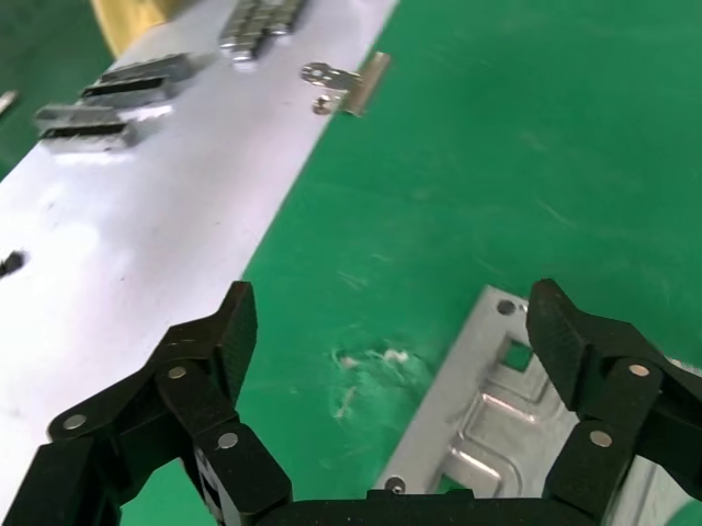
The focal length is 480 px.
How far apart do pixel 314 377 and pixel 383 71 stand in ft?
0.816

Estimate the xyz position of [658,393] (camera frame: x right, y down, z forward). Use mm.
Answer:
(65, 28, 99)

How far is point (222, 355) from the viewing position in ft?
0.405

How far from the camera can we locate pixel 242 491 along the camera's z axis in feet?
0.254

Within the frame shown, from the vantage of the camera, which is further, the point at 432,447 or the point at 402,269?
the point at 402,269

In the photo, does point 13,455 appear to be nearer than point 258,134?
Yes

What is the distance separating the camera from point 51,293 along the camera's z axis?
333 millimetres

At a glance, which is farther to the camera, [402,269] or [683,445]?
[402,269]

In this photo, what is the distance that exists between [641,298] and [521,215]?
75 mm

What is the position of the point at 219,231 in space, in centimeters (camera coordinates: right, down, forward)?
(-9.0, -2.1, 33.0)

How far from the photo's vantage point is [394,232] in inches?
11.15

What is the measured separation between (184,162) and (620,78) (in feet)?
1.053

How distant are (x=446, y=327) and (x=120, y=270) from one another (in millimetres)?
228

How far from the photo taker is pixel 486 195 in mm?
282

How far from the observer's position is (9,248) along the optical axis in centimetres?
37.1

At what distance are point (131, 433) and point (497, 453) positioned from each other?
154 mm

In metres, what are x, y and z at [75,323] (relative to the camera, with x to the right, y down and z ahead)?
(-0.181, 0.040, 0.313)

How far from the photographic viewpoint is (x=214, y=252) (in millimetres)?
320

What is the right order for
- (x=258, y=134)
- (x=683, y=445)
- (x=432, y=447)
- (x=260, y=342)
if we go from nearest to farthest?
(x=683, y=445) → (x=432, y=447) → (x=260, y=342) → (x=258, y=134)

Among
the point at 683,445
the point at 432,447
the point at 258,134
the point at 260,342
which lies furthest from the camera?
the point at 258,134

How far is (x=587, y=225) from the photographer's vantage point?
255 millimetres

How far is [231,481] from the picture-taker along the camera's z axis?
79mm

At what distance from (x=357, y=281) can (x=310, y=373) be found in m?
0.058
